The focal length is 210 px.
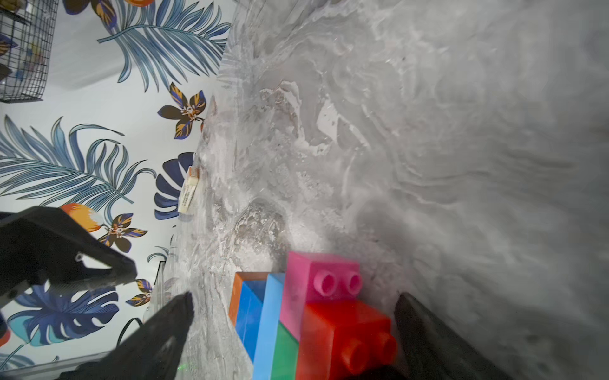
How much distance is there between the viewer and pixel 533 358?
63 mm

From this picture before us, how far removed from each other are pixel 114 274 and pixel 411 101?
270 mm

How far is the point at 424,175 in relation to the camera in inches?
3.76

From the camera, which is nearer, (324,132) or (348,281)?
(348,281)

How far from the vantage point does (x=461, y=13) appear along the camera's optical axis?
96mm

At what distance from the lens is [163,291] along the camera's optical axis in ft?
1.481

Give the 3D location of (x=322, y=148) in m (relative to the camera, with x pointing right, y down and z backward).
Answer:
(0.019, -0.025, -0.152)

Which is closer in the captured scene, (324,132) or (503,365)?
(503,365)

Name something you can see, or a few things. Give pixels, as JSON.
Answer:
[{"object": "pink block", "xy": [296, 322]}]

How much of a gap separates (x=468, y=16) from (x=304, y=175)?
11.5 centimetres

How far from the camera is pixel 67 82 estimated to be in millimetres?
424

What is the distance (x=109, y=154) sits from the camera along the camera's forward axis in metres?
0.492

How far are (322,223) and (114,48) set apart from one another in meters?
0.583

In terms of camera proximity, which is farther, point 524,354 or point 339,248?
point 339,248

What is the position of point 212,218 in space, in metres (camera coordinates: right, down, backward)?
(-0.118, 0.043, -0.303)

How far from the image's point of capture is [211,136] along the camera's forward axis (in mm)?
382

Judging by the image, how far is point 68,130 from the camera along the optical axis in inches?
17.56

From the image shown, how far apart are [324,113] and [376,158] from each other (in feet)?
0.196
